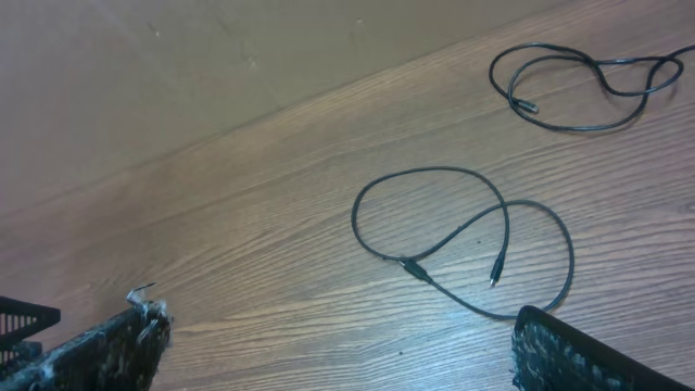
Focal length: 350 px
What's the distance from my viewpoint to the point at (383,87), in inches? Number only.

24.2

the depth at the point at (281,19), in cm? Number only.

53.4

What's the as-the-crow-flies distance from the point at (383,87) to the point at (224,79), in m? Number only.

0.279

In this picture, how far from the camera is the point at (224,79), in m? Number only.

0.613

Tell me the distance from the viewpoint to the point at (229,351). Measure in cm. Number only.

48.0

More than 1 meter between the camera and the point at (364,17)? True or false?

false

